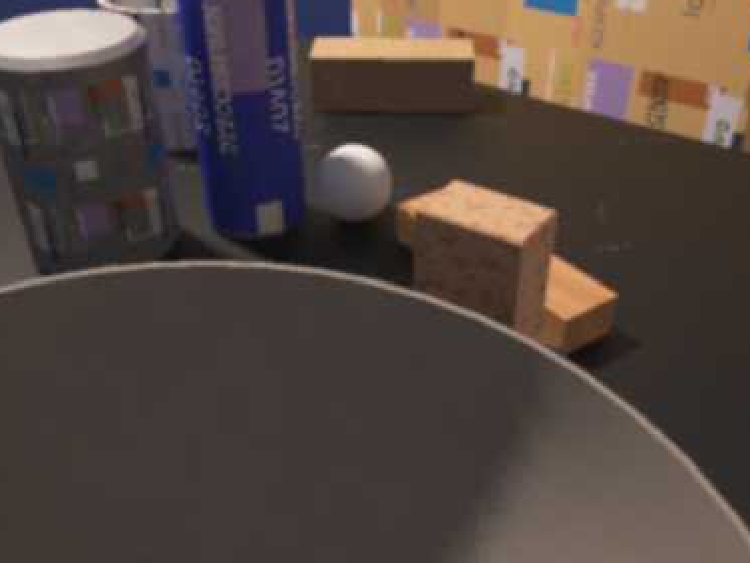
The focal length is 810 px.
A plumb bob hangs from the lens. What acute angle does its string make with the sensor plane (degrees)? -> 34°
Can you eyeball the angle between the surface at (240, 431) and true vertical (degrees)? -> 28°
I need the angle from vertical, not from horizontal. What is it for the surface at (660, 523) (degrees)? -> 11°
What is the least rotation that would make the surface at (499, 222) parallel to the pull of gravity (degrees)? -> 89°
